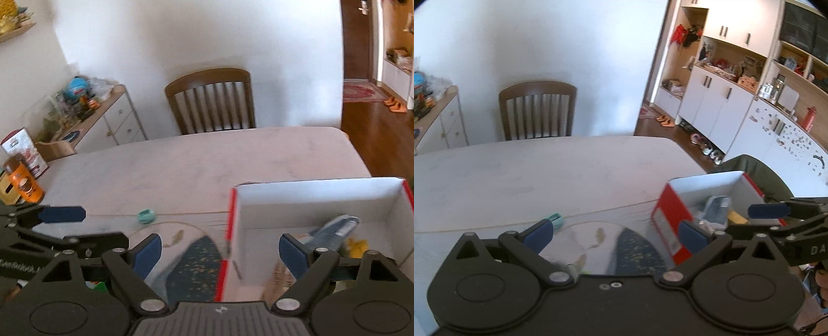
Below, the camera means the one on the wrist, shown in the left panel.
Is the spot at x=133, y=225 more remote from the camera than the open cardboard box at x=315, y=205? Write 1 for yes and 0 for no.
1
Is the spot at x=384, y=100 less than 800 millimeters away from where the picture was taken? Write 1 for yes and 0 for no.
0
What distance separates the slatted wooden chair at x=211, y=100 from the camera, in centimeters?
~123.6 centimeters
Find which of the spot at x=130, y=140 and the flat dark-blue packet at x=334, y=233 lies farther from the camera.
the spot at x=130, y=140
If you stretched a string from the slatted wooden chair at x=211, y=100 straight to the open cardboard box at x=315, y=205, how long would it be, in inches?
~39.8 inches
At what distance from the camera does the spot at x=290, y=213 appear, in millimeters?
~355 millimeters
